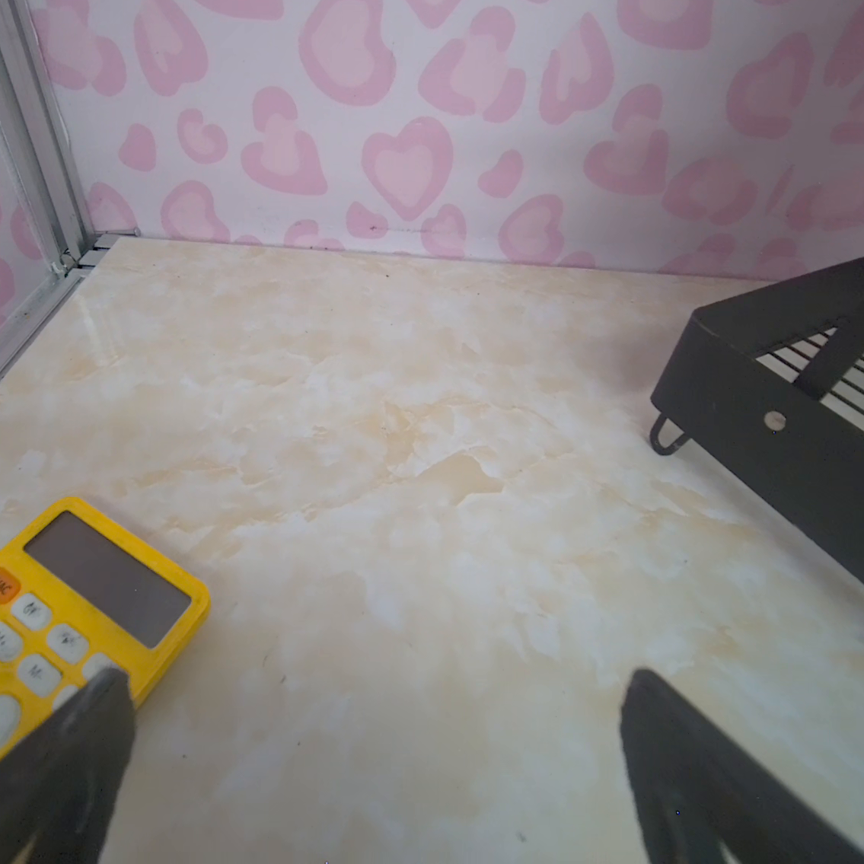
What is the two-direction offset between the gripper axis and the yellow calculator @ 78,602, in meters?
Left: 0.108 m, down: 0.059 m
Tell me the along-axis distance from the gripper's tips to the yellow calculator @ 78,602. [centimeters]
8.0 cm
